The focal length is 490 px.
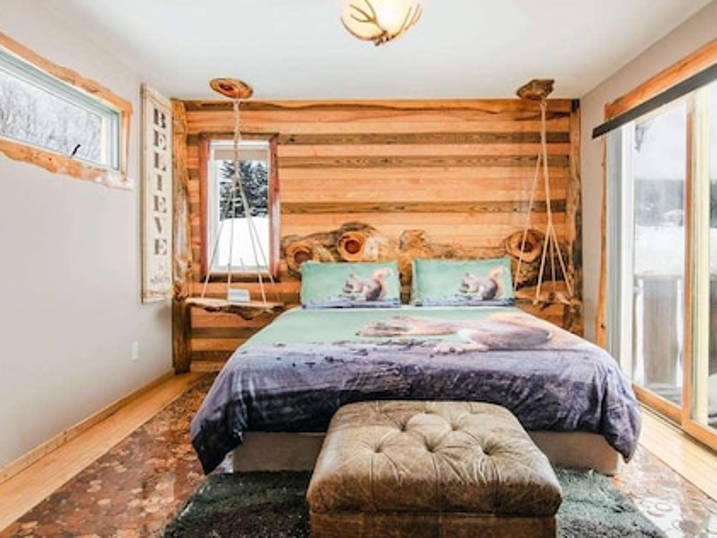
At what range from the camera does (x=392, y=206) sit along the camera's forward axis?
4.03m

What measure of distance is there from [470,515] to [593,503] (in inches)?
32.2

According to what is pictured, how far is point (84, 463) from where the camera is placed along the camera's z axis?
2439 millimetres

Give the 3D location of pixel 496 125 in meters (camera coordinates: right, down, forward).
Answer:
(1.15, -1.20, 3.96)

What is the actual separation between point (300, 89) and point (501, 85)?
1.54 m

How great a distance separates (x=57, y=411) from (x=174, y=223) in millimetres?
1778

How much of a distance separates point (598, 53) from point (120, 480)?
3.57 meters

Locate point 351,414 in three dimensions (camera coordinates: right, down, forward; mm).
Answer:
(-21, 555, 1867)

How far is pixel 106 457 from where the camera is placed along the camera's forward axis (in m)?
2.51

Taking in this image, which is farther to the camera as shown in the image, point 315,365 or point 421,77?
point 421,77

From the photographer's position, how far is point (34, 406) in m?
2.52

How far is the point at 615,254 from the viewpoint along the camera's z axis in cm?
347

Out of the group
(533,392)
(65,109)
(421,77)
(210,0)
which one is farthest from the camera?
(421,77)

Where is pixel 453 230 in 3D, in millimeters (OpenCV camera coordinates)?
(803, -321, 4006)

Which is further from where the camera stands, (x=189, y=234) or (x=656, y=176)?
(x=189, y=234)

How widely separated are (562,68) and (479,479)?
2.96 meters

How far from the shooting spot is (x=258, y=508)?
1.93m

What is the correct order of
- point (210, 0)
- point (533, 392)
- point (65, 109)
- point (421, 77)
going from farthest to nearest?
1. point (421, 77)
2. point (65, 109)
3. point (210, 0)
4. point (533, 392)

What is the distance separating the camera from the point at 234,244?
4.20 meters

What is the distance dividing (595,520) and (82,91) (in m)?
3.40

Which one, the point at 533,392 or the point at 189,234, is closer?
the point at 533,392

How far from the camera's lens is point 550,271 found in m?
4.00

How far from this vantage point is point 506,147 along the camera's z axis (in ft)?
13.0
